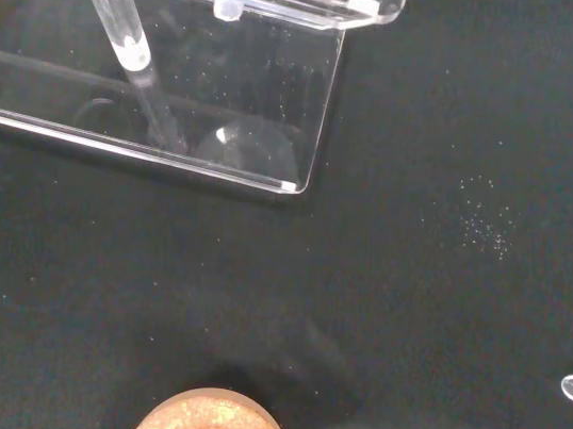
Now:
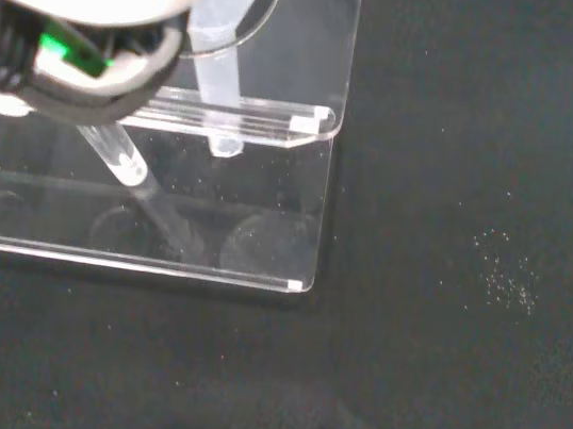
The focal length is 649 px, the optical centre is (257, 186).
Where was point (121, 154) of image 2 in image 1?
[127, 37]
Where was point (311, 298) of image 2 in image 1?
[300, 203]
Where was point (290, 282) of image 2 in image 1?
[283, 183]
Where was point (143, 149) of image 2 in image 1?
[149, 35]
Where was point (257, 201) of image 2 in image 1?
[258, 103]
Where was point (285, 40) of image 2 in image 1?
out of view
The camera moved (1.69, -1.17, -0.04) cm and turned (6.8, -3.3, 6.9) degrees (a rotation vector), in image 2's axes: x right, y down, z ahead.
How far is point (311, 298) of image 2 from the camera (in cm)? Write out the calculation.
Same point in image 1: (300, 203)
Lens distortion: small
Without the rotation = (300, 203) rotated by (-6.8, 3.3, -6.9) degrees = (345, 273)
Disparity in x = 345 - 311 = 34 px
Pixels from centre = 345 - 257 = 88 px
Depth = (focal length × move right - pixels from centre × move ahead) / disparity = (649 × 1.69 - 88 × (-0.04)) / 34 = (1096.81 - (-3.52)) / 34 = 1100.33 / 34 = 32.4 cm
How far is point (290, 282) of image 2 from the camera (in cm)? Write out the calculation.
Same point in image 1: (283, 183)
Lens distortion: small
Without the rotation = (283, 183) rotated by (-6.8, 3.3, -6.9) degrees = (325, 255)
Disparity in x = 325 - 290 = 35 px
Pixels from centre = 325 - 257 = 68 px
Depth = (focal length × move right - pixels from centre × move ahead) / disparity = (649 × 1.69 - 68 × (-0.04)) / 35 = (1096.81 - (-2.72)) / 35 = 1099.53 / 35 = 31.4 cm
